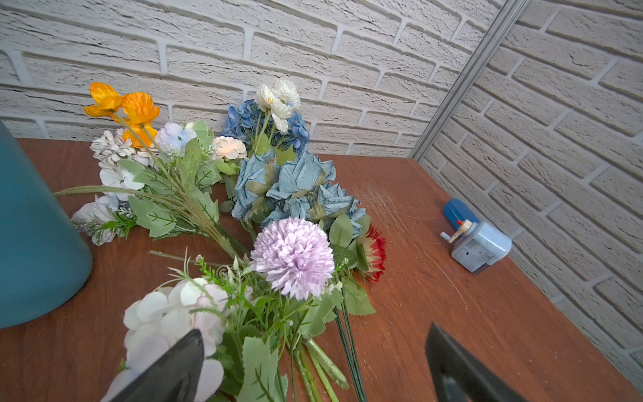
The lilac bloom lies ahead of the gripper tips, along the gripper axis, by 6 cm.
